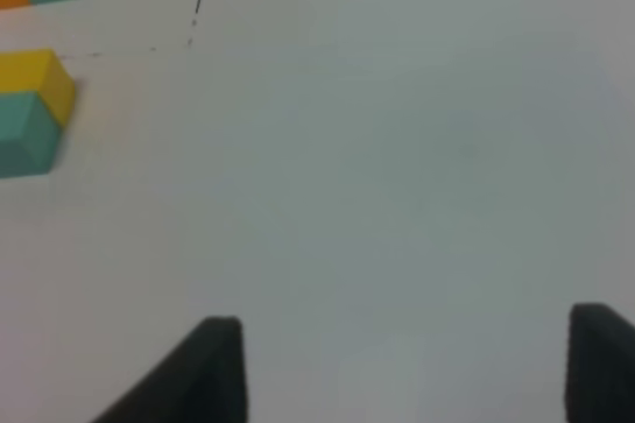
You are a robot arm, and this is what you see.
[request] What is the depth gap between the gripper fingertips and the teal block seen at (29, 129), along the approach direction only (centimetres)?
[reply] 30.4 cm.
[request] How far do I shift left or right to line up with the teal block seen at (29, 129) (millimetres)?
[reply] 197 mm left.
